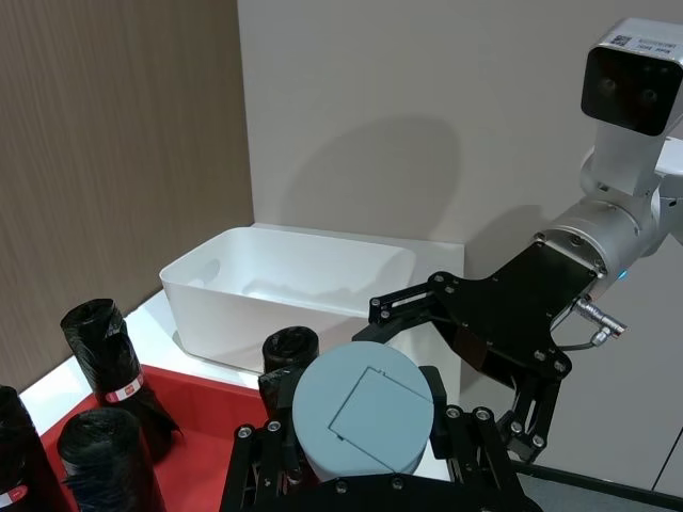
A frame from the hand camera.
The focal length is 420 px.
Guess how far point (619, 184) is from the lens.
Its depth is about 0.250 m.
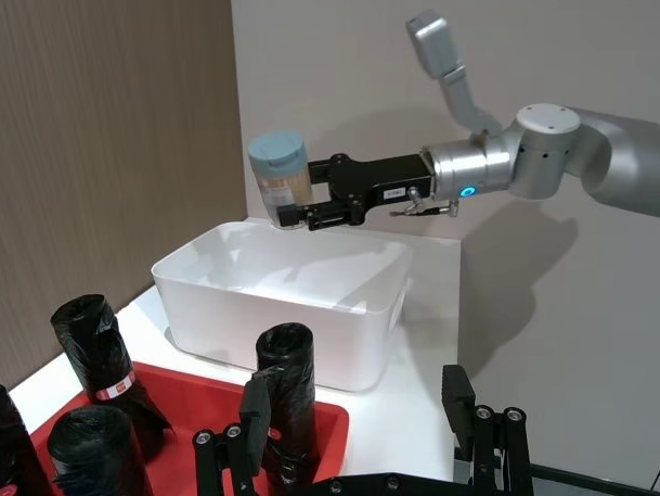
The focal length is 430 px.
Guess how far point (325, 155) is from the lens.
Its depth is about 0.917 m.
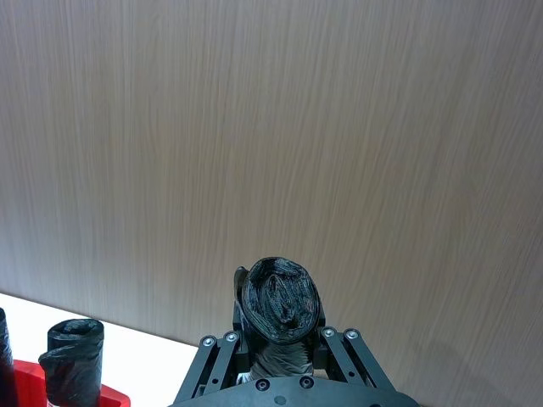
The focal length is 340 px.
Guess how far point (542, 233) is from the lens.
Its depth is about 0.368 m.
